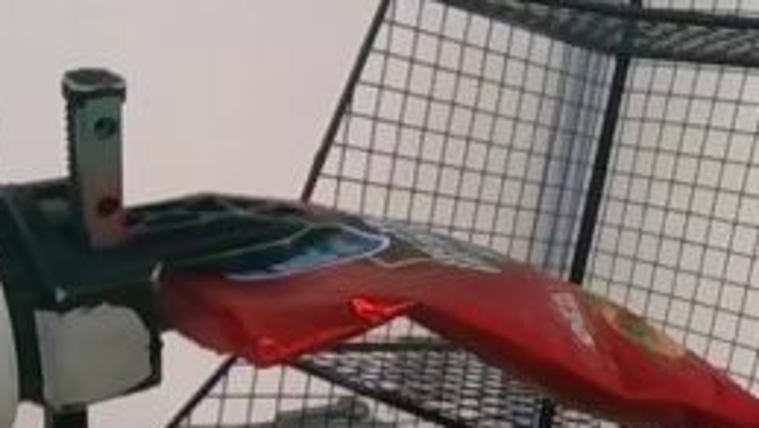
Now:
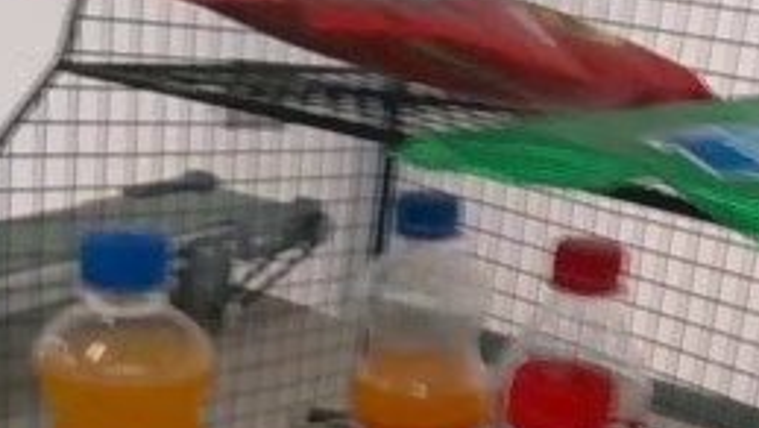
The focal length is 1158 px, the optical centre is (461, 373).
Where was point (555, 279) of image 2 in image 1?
out of view
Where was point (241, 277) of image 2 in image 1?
out of view
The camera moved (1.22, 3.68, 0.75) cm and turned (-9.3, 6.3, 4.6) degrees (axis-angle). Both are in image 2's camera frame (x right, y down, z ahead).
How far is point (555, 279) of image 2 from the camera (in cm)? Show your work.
In image 1: out of view, so can't triangulate
Estimated depth ≈ 41.1 cm
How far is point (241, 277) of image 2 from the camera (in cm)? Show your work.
In image 1: out of view, so can't triangulate
Estimated depth ≈ 73.9 cm
